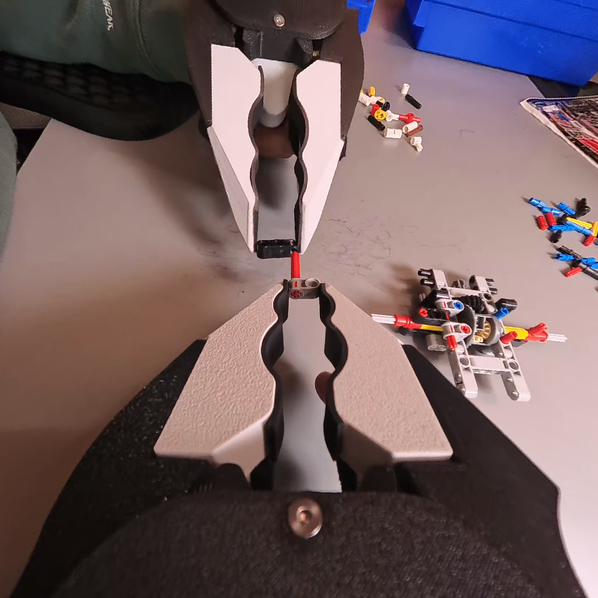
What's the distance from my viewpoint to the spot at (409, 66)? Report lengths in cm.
About 40.3 cm.
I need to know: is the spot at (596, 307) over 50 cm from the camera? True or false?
False.
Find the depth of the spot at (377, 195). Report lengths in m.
About 0.258 m.
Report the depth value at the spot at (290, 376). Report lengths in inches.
About 6.5 in.
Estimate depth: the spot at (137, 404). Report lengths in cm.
About 7.3 cm.
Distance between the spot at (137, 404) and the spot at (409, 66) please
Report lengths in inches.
About 20.0 in.
